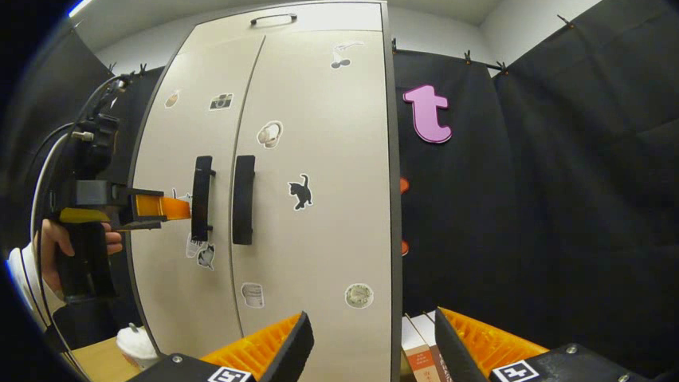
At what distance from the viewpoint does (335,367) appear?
354mm

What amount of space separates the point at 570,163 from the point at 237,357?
926 millimetres

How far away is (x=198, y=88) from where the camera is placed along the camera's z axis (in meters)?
0.44

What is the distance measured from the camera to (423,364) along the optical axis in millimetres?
456

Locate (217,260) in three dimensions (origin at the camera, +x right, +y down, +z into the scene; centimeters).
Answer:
(-21.2, 13.2, 38.8)

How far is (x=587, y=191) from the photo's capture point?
48.5 cm

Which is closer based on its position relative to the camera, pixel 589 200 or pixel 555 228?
pixel 589 200

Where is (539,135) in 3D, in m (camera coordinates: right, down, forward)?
(0.712, -0.237, 0.690)

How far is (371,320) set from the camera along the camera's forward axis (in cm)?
36.7

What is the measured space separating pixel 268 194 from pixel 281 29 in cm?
42.9

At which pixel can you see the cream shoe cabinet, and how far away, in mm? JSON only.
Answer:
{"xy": [305, 221], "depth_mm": 389}

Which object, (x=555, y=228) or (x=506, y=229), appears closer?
(x=555, y=228)

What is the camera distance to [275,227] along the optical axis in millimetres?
389

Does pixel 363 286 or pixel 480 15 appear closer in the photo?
pixel 363 286

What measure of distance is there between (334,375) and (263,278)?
246 mm

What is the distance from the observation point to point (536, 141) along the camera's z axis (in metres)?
0.70

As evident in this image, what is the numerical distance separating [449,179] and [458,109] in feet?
1.13

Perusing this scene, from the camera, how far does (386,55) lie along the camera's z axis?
434mm
